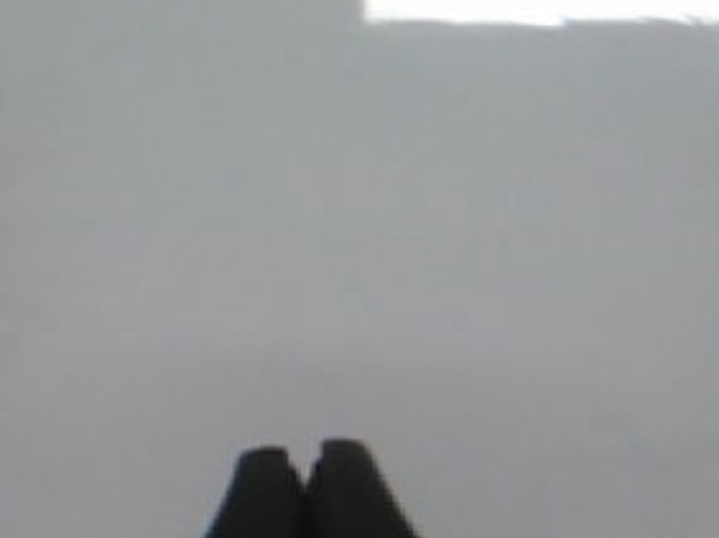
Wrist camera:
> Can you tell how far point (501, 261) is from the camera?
242 millimetres
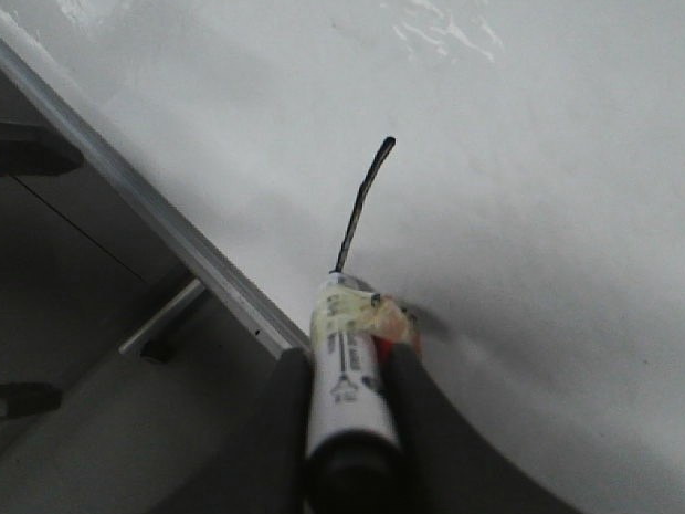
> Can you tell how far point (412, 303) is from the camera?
183 millimetres
